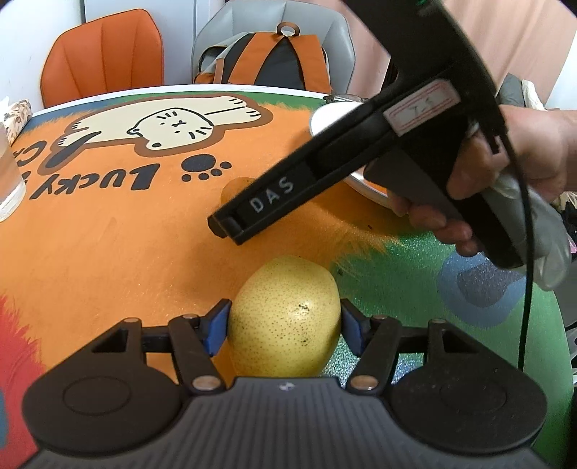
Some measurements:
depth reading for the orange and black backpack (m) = 0.571
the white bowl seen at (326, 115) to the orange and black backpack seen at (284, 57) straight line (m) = 0.426
